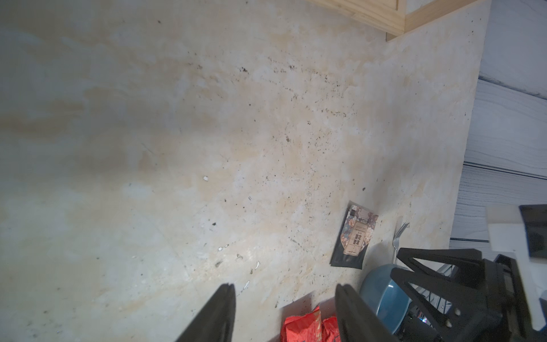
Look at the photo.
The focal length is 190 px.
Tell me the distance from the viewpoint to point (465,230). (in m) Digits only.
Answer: 0.553
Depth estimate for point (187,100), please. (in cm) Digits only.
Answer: 14.6
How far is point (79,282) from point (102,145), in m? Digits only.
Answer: 0.088
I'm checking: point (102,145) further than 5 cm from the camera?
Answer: yes
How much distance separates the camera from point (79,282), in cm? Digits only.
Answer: 12.8
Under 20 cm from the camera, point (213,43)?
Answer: yes
